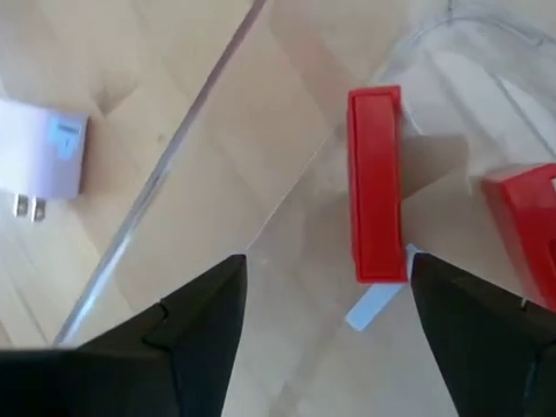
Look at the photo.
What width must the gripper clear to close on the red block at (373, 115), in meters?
0.016 meters

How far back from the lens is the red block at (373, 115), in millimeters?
123 millimeters

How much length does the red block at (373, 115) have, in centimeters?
6.4 centimeters

